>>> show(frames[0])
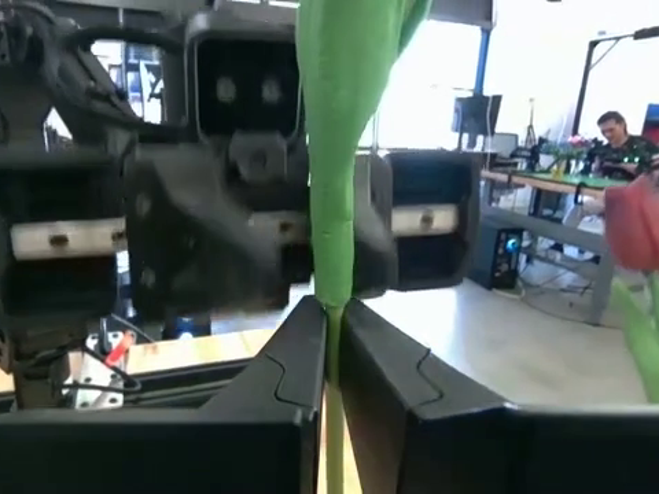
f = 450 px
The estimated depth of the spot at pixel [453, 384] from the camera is 66 mm.
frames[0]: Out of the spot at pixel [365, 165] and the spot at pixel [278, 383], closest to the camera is the spot at pixel [278, 383].
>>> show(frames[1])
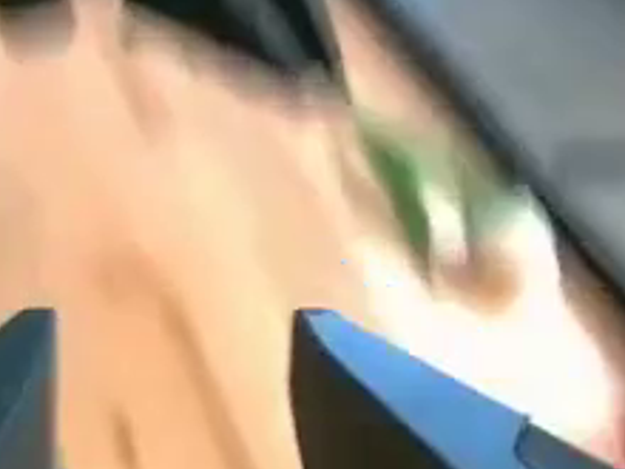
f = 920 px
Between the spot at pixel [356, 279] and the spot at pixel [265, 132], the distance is 104 mm.
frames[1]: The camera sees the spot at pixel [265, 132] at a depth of 503 mm.
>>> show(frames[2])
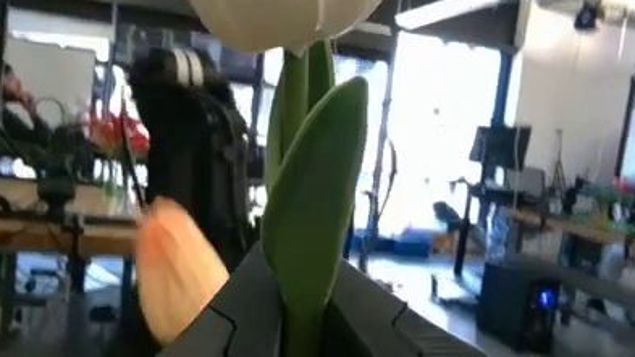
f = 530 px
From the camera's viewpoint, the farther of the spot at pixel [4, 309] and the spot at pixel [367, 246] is the spot at pixel [367, 246].
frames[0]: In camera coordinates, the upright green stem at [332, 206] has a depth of 92 mm.
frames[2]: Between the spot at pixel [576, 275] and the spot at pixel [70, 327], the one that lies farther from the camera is the spot at pixel [576, 275].
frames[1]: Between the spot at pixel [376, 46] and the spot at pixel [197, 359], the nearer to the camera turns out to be the spot at pixel [197, 359].
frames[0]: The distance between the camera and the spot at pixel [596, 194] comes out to 2741 mm.
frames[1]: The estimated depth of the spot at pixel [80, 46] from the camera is 493 mm.
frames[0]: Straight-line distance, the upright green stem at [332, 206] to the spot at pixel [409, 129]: 5285 mm.
